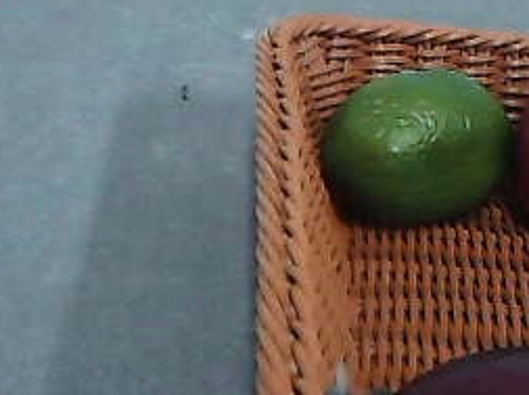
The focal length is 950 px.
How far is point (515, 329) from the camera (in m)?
0.33
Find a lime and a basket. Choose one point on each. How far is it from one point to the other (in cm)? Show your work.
Lime: at (417, 143), depth ~ 33.8 cm
Basket: at (375, 299), depth ~ 32.9 cm
Gap across the image ~ 5.7 cm
Depth gap = 33.8 - 32.9 = 0.9 cm
Straight-line distance = sqrt(gap across the image**2 + depth gap**2) = sqrt(5.7**2 + 0.9**2) = 5.8 cm
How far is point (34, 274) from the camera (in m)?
0.33
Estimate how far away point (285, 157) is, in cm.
29.9
